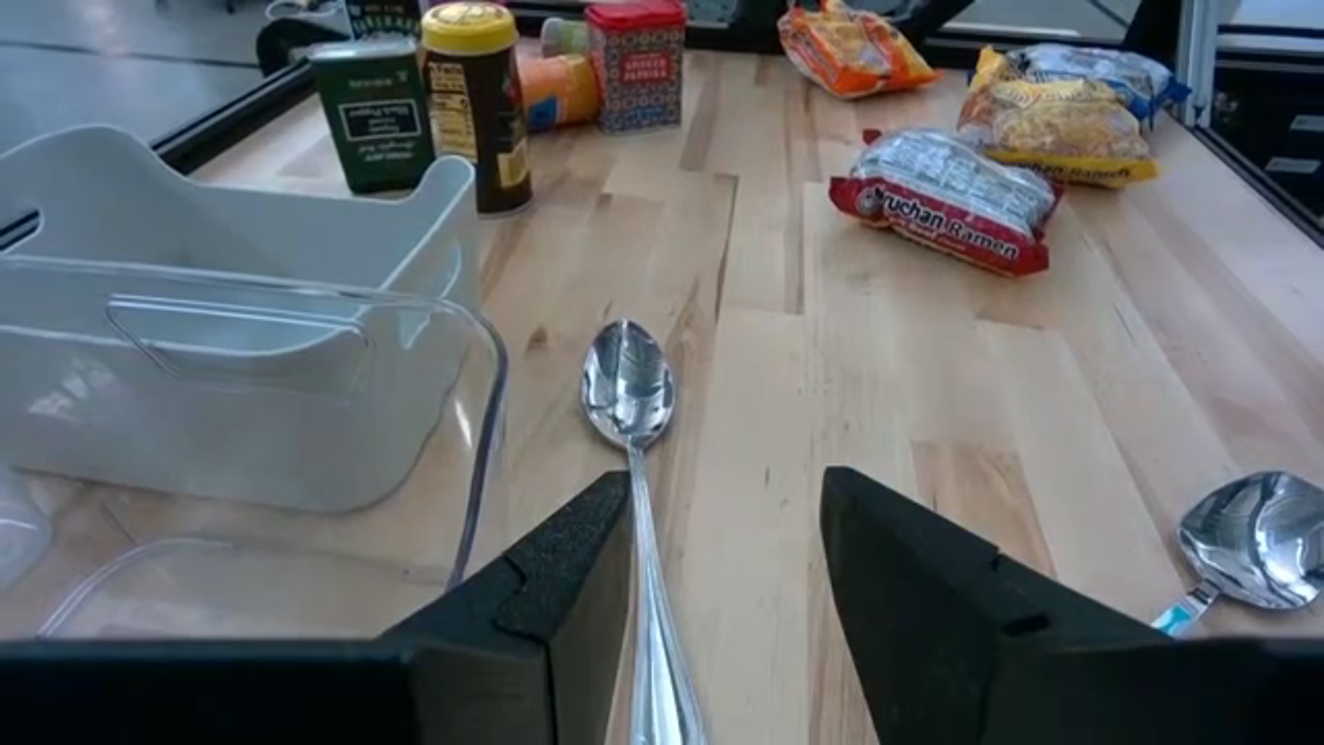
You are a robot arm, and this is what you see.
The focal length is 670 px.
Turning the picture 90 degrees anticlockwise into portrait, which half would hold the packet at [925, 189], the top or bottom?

top

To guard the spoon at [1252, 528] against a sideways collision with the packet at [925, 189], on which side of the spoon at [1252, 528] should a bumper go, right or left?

left

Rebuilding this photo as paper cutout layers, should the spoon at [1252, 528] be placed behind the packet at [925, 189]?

no

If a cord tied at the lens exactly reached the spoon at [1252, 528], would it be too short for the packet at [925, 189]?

yes

